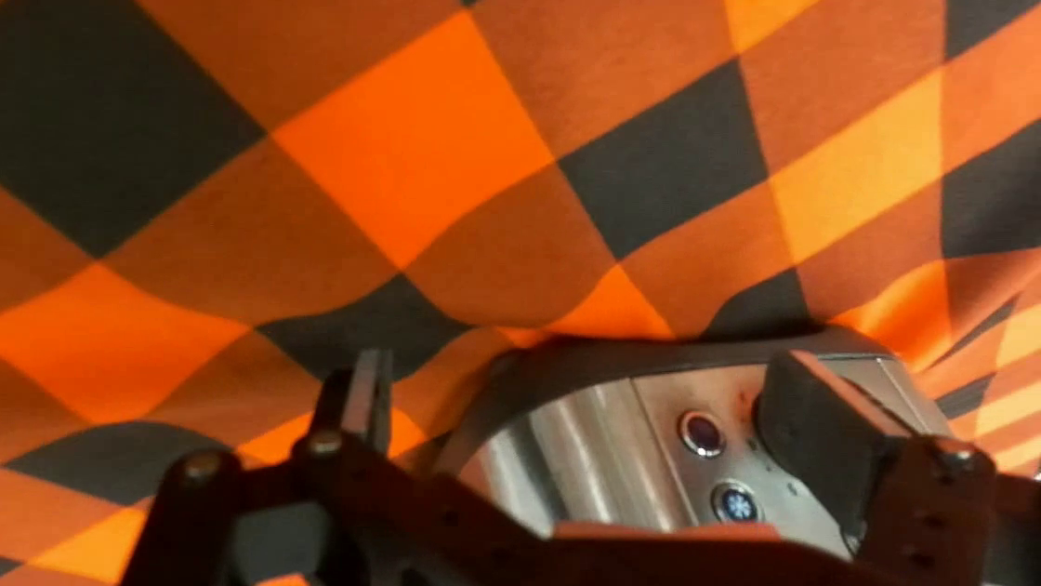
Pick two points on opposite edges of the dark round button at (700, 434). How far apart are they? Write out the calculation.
Real span ≈ 1.1 cm
Edge pixels: (684, 414), (717, 454)
Apparent span = sqrt((717 - 684)^2 + (454 - 414)^2) = 52 px
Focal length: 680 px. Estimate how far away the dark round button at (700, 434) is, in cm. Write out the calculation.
Depth = focal length * real span / apparent span = 680 * 1.1 / 52 = 14.4 cm
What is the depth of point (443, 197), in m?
0.133
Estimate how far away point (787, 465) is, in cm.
15.2
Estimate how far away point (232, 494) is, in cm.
10.2
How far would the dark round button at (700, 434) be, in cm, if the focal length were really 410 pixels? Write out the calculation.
Depth = focal length * real span / apparent span = 410 * 1.1 / 52 = 8.7 cm
